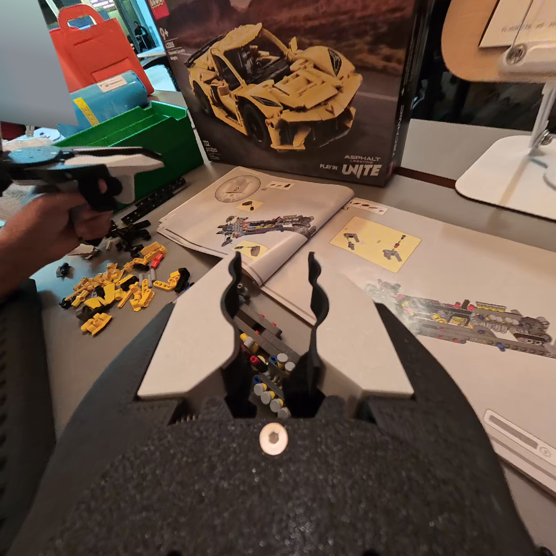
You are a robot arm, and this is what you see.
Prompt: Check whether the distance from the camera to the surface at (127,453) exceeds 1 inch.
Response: yes

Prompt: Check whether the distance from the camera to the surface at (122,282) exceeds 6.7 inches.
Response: yes

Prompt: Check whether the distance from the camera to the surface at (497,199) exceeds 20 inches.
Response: no

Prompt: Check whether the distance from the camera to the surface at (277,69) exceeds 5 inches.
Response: yes

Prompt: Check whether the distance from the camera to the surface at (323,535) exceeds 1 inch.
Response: yes

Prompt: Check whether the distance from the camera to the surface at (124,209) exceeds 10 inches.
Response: yes

